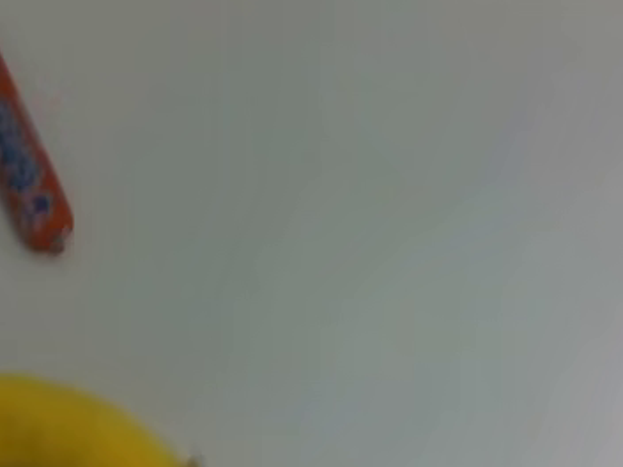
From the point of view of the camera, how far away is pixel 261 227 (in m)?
0.561

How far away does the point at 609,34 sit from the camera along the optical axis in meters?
0.639

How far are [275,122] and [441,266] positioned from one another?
0.415 feet

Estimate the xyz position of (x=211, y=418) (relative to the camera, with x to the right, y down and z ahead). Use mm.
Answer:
(-46, 86, 499)

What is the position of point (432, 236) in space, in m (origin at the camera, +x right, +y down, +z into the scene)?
(0.062, 0.001, 0.558)

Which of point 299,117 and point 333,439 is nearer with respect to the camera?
point 333,439

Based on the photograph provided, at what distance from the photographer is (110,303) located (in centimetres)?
53.4

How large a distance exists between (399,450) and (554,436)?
0.237ft

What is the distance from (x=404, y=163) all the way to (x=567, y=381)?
148mm

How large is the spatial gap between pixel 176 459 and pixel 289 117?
217mm

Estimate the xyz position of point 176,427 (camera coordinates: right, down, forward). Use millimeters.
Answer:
(-62, 89, 497)

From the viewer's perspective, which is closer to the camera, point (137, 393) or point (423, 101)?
point (137, 393)

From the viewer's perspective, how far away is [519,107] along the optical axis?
0.608 m

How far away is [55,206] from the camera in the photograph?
53.7 cm

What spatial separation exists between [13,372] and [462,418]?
212mm

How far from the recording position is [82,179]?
57.7 cm

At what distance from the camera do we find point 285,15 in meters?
0.646

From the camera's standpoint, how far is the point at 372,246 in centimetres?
55.5

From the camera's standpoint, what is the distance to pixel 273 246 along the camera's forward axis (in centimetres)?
55.4

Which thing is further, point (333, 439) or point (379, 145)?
point (379, 145)

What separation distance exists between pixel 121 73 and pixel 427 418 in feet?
0.875
